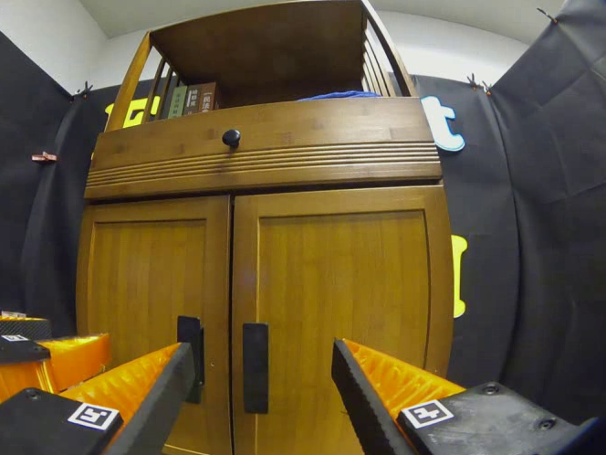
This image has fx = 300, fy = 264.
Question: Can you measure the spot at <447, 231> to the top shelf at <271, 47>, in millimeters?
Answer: 688 millimeters.

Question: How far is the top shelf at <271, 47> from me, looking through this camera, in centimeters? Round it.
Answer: 65 centimeters.

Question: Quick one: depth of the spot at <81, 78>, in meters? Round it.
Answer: 1.26 meters.

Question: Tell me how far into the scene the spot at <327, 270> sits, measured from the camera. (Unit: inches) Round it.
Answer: 13 inches.

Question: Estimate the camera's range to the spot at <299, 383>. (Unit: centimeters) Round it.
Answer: 31 centimeters.

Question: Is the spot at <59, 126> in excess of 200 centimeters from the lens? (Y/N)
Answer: N.

